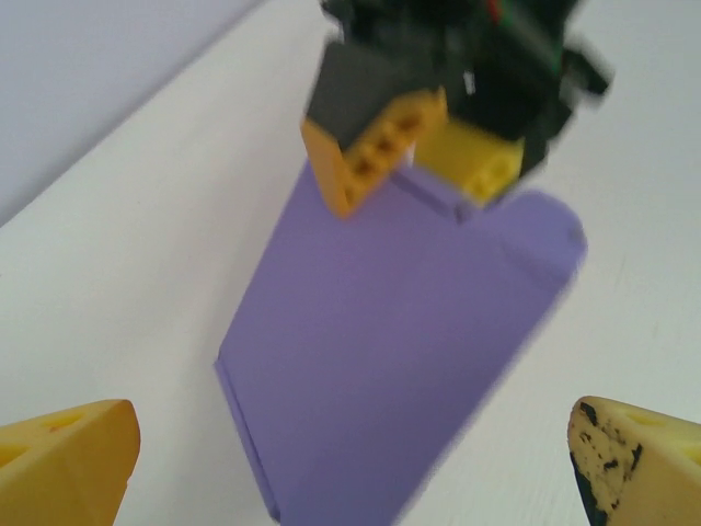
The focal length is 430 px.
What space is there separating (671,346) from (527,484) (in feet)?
0.442

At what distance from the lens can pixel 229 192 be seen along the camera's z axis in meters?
0.400

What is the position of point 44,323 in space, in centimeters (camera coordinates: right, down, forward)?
(-24.4, 4.9, 34.3)

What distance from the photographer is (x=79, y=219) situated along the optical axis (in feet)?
1.322

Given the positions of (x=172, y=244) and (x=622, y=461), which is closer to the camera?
(x=622, y=461)

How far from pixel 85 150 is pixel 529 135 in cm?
46.0

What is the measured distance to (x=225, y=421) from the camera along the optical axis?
0.284 meters

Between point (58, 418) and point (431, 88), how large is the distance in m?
0.131

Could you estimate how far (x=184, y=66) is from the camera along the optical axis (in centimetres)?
51.8

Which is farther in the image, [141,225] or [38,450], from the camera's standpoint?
[141,225]

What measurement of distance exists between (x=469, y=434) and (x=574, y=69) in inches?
8.18

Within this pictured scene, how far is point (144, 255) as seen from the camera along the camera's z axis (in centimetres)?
36.9

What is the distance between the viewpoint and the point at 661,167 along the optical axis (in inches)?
14.13

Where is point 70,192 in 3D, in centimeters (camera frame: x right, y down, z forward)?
(-27.6, -7.0, 42.5)

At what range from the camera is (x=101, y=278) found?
1.185 feet

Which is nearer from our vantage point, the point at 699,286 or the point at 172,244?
the point at 699,286

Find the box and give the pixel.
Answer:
(405, 341)

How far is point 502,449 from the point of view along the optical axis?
25.7 cm
